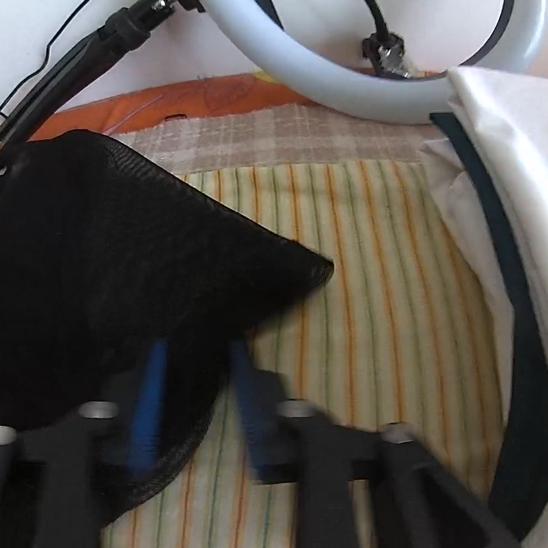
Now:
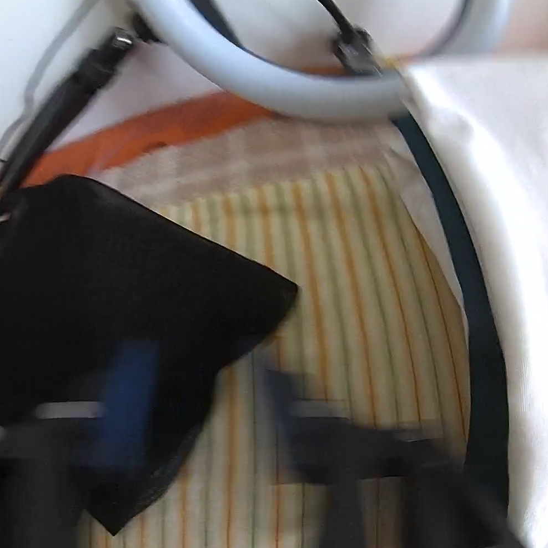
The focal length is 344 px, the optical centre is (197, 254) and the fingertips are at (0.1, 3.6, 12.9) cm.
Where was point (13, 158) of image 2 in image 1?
[19, 113]
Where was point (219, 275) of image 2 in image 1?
[242, 247]
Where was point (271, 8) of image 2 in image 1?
[309, 1]
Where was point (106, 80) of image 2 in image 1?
[138, 42]
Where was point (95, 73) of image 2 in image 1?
[128, 32]
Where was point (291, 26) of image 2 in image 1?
[325, 22]
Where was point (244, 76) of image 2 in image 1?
[282, 58]
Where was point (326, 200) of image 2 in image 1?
[358, 187]
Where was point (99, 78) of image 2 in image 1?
[131, 38]
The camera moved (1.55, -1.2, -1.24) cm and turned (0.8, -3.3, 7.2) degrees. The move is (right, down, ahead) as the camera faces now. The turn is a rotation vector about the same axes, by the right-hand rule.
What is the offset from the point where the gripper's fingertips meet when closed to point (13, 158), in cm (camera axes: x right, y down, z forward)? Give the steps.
In image 1: (19, 113)
Lens distortion: too large to triangulate
Depth: about 26.2 cm
Right of the camera: about -16.2 cm
Down from the camera: about -8.4 cm
Offset = (right, down, depth) - fingertips = (-16.2, -8.4, 26.2) - (0.1, 3.6, 12.9) = (-16.3, -12.0, 13.3) cm
Between the fingers? no
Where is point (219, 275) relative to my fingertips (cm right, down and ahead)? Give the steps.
In image 1: (242, 247)
Lens distortion: small
Without the rotation = (242, 247) rotated by (-0.8, 3.3, -7.2) degrees = (261, 245)
Shift in x = 261 - 219 = 42 px
Pixels from centre = 261 - 197 = 64 px
Depth = (focal length * move right - pixels from centre * move ahead) / shift = (344 * 1.55 - 64 * (-1.24)) / 42 = (533.2 - (-79.36)) / 42 = 612.56 / 42 = 14.6 cm
Right of the camera = (x - centre x) * depth / focal length = (219 - 197) * 14.6 / 344 = 0.9 cm
Down from the camera = (y - centre y) * depth / focal length = (275 - 254) * 14.6 / 344 = 0.9 cm
Offset = (right, down, depth) - fingertips = (0.9, 0.9, 14.6) - (0.1, 3.6, 12.9) = (0.8, -2.7, 1.7) cm
Between the fingers? no
